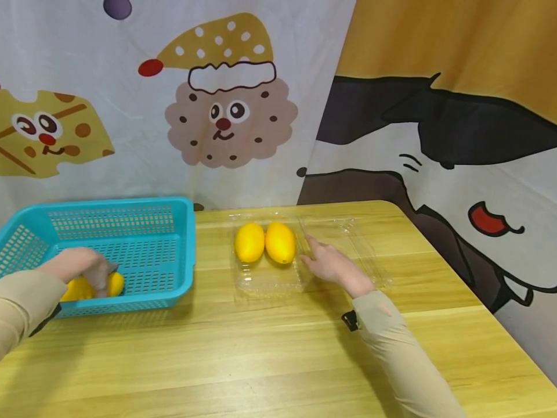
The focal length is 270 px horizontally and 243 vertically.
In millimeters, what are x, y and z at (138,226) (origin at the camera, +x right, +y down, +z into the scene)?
(-314, 44, 574)

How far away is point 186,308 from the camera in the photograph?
1.584 ft

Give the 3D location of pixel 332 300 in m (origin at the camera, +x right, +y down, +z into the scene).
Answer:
(0.103, 0.194, 0.541)

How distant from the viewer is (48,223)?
51.2 cm

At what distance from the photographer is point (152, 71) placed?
1.391ft

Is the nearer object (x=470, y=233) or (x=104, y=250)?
(x=104, y=250)

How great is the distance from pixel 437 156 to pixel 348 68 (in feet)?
0.992

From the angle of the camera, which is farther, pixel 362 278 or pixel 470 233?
pixel 470 233

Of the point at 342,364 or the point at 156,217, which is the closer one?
the point at 342,364

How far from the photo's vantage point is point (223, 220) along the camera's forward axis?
2.205ft

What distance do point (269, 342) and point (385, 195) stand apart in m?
0.535

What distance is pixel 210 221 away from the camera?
0.667 meters

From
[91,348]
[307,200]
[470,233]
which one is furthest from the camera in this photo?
[307,200]

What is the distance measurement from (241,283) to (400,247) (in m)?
0.389

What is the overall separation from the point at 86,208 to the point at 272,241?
39.9 cm

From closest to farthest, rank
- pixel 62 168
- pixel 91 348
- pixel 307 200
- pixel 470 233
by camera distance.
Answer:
pixel 91 348 < pixel 62 168 < pixel 470 233 < pixel 307 200

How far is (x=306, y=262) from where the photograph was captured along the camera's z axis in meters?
0.518

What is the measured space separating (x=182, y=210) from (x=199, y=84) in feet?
0.868

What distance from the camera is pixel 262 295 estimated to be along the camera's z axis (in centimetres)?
52.6

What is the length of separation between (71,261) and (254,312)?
12.38 inches

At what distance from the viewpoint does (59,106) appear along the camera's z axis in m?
0.424

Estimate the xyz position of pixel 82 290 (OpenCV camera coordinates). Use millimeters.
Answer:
(-322, 149, 411)

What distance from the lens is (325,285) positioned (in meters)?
0.562
